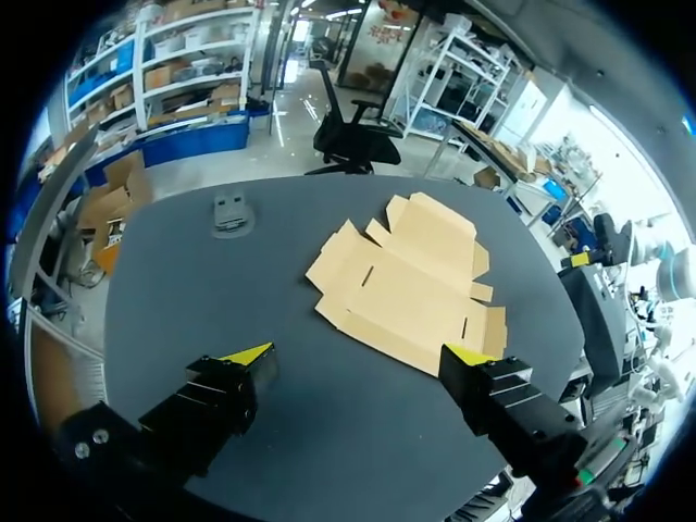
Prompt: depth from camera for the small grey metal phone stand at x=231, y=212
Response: Approximately 0.348 m

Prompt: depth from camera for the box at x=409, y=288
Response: Approximately 0.379 m

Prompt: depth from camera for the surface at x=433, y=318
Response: Approximately 0.359 m

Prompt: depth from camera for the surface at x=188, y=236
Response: Approximately 0.316 m

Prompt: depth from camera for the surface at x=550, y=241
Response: Approximately 2.532 m

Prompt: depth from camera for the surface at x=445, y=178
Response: Approximately 2.281 m

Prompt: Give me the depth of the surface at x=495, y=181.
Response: Approximately 1.753 m

